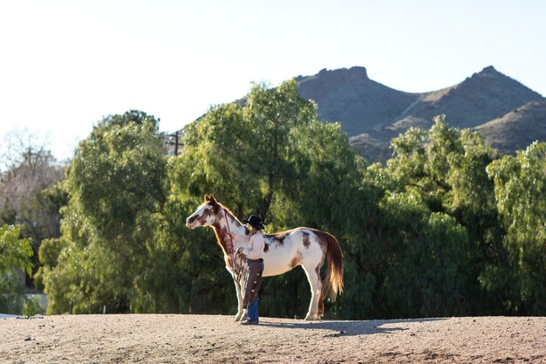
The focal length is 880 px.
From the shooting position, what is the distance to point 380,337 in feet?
39.6

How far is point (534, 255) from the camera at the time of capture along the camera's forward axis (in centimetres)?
2817

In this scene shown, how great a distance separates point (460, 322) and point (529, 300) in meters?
16.4

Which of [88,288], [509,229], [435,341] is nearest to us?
[435,341]

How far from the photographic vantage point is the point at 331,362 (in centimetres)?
1070

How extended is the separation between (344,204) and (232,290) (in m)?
4.95

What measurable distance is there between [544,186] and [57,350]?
63.2 feet

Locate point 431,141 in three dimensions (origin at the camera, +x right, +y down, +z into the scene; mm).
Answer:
(6285, -1593, 35062)

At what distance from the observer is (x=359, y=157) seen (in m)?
32.3

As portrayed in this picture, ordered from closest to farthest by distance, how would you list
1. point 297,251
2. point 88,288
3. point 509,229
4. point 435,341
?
point 435,341 < point 297,251 < point 509,229 < point 88,288

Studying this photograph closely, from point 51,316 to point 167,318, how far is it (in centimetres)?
390

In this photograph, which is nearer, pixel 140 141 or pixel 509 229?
pixel 509 229

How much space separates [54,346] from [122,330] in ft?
5.37

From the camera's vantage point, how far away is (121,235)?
3234 cm

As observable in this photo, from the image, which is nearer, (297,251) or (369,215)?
(297,251)

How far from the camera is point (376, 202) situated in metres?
30.4

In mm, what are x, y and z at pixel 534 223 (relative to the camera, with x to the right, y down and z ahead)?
(8297, 1302, 28047)

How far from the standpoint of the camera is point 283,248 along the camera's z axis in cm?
1670

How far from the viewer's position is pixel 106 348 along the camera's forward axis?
12.9 meters

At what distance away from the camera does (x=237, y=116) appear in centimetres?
3066

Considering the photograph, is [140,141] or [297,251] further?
[140,141]

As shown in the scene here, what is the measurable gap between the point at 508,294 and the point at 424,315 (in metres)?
3.00

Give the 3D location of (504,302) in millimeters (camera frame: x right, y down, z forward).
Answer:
(7646, 3974, 29156)
